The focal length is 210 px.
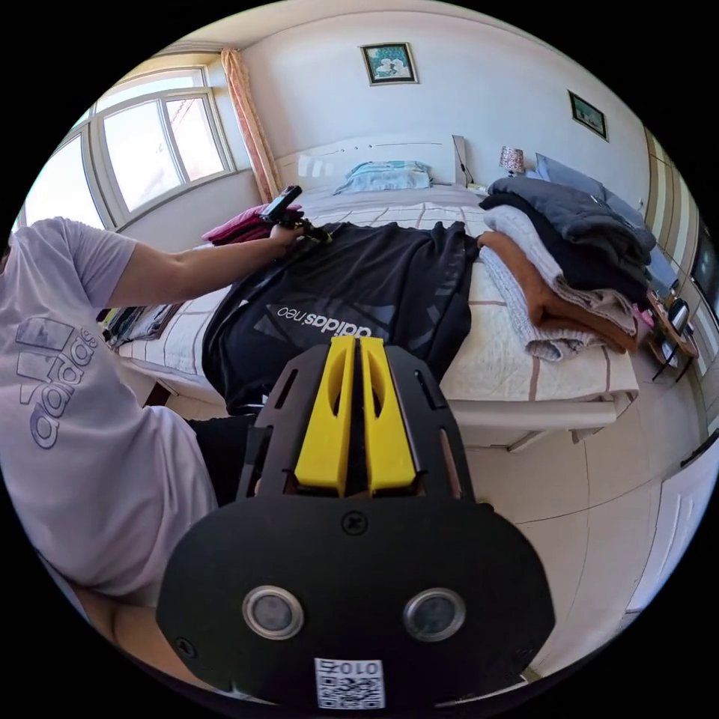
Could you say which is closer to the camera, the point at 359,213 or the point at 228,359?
the point at 228,359

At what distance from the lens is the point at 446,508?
0.046 m

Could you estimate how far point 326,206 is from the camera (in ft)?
4.842

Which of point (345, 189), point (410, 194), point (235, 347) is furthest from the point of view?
point (345, 189)

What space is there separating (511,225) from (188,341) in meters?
1.015

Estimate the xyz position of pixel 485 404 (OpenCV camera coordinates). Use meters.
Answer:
(0.266, 0.081, 0.394)

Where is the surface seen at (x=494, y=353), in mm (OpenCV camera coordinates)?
(267, -25, 366)

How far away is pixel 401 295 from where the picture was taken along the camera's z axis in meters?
0.480

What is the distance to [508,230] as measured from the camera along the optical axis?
0.347 m

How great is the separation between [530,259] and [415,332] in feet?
0.928

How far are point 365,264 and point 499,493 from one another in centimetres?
114.2

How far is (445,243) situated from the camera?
60.8 centimetres

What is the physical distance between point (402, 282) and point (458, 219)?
2.469 ft

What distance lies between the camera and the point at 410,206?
110.6 centimetres

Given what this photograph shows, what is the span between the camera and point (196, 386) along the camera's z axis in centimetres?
65.8

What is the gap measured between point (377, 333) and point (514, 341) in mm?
293

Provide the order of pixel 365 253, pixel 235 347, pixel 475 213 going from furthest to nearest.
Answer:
1. pixel 475 213
2. pixel 365 253
3. pixel 235 347

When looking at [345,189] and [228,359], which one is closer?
[228,359]

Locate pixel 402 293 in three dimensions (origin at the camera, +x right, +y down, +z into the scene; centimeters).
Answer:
(10.3, -17.7, 48.4)

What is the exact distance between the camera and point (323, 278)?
0.601 metres

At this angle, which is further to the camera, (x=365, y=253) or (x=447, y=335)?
(x=365, y=253)

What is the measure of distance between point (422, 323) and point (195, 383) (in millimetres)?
797

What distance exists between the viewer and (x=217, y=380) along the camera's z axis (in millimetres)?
546
